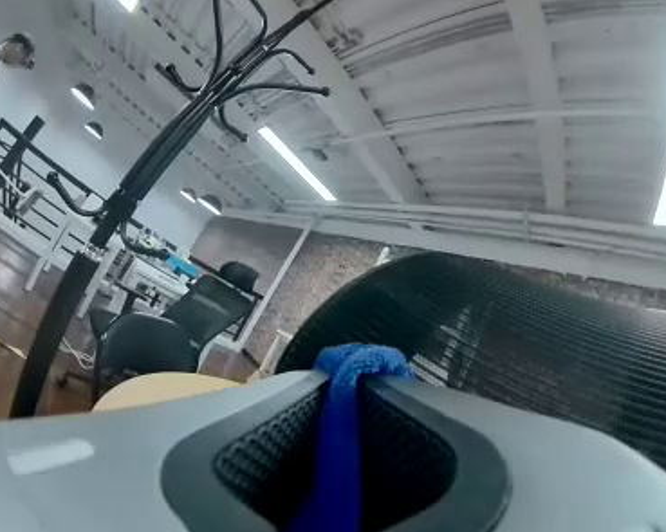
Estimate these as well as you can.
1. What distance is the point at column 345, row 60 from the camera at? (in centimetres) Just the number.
188.8
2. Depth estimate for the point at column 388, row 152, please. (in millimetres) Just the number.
2570
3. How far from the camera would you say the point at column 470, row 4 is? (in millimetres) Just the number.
1058
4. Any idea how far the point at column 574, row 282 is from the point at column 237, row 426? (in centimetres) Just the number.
285.8
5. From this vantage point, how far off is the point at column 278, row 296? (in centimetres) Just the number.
437.2
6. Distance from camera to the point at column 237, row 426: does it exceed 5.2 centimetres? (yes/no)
Yes
